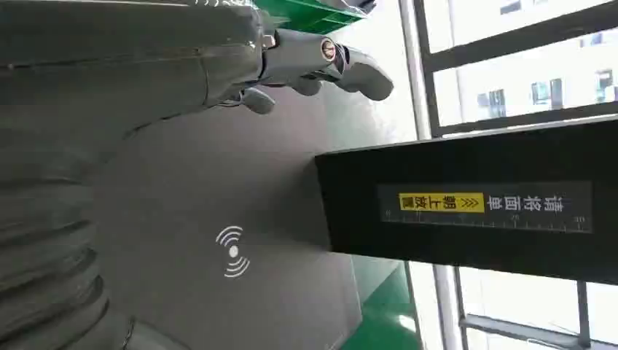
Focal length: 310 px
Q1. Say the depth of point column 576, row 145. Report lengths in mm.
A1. 259 millimeters

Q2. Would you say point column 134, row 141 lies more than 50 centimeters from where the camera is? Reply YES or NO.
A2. NO

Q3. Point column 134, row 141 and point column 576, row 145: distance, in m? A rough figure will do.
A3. 0.37 meters

